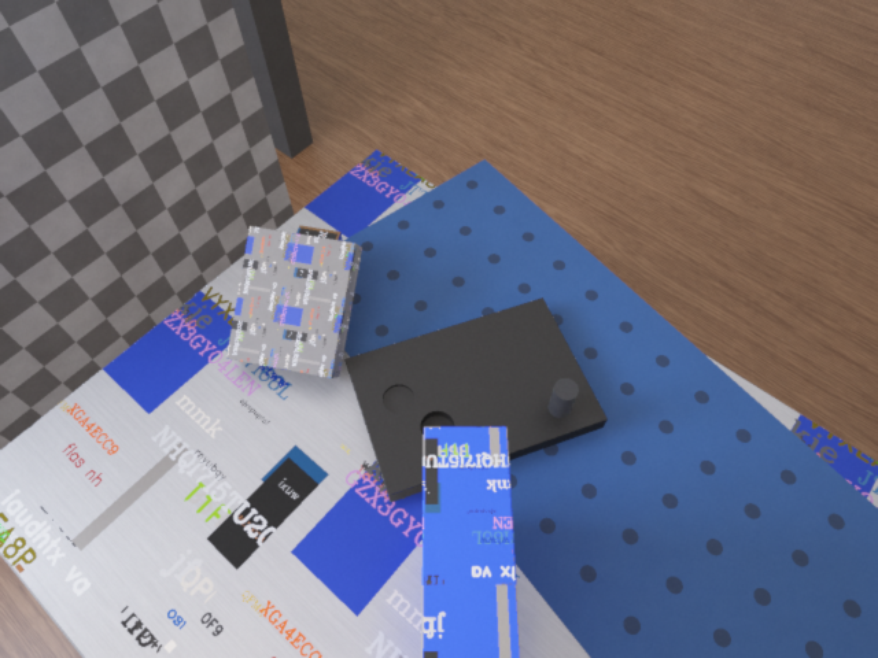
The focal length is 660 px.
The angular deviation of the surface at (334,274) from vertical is 60°.
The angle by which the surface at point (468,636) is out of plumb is 90°.
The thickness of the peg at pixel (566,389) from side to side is 2.0 centimeters.
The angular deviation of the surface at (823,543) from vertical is 90°.
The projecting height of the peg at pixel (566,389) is 3.6 centimeters.
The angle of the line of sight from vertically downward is 31°.
